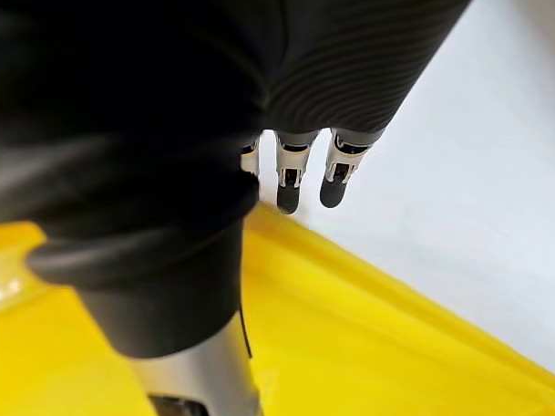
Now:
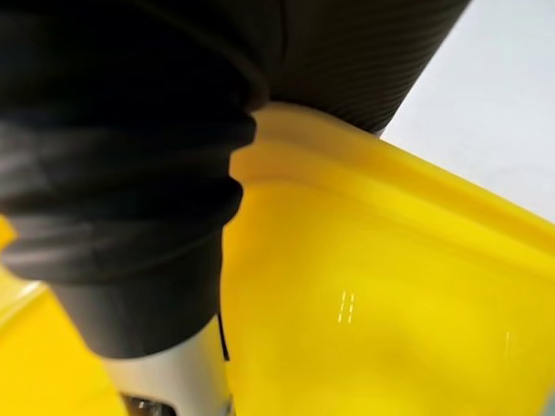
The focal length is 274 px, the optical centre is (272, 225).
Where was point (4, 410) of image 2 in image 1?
out of view
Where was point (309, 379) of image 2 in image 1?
out of view
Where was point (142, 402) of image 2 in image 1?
on the gripper
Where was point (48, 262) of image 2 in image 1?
on the gripper
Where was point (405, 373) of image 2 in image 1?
out of view
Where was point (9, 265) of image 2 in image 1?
on the gripper
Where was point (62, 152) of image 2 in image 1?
on the gripper
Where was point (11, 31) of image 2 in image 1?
on the gripper
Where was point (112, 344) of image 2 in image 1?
on the gripper
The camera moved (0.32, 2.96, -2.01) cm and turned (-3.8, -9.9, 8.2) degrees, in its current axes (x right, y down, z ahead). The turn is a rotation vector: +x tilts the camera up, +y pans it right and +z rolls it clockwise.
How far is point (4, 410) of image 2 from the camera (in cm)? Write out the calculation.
Same point in image 1: out of view, so can't triangulate
Depth ≈ 13.3 cm
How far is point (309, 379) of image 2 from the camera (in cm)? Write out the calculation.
Same point in image 1: out of view, so can't triangulate
Depth ≈ 15.8 cm
